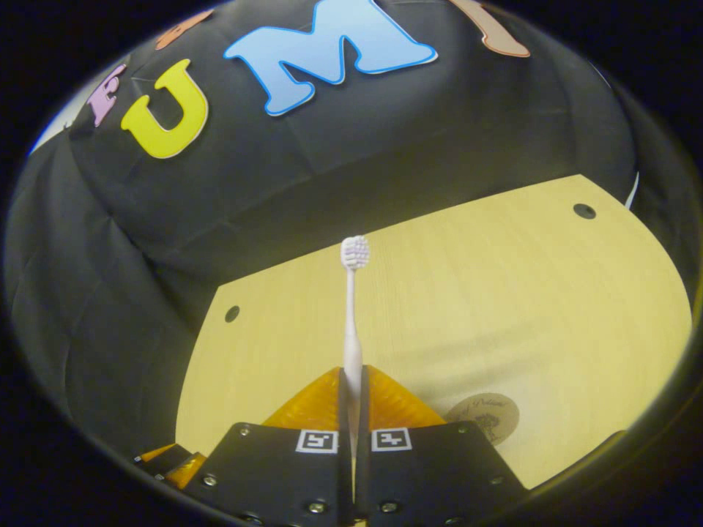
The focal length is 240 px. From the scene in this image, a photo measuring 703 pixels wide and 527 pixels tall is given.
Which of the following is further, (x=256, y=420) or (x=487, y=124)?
(x=487, y=124)

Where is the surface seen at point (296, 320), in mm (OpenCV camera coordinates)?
(-108, 128, 443)

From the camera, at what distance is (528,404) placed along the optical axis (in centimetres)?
16.7

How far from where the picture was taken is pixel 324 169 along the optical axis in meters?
0.44

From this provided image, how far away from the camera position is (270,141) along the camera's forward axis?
1.300ft

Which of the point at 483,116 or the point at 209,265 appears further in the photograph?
the point at 209,265

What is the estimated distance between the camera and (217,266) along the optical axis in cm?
67.4

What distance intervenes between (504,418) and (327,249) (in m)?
0.54

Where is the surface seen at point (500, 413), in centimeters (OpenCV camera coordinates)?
(17.3, 19.6, 17.9)

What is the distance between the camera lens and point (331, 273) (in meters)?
0.51

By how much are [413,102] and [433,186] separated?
209 millimetres

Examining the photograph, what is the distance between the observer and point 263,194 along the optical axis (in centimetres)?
48.9

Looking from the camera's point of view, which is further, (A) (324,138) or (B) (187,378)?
(B) (187,378)

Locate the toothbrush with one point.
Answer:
[351, 307]

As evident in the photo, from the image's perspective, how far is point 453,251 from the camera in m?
0.40

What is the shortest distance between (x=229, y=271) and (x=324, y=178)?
0.47 meters

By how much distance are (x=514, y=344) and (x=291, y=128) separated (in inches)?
21.47

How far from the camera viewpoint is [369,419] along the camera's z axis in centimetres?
8.1
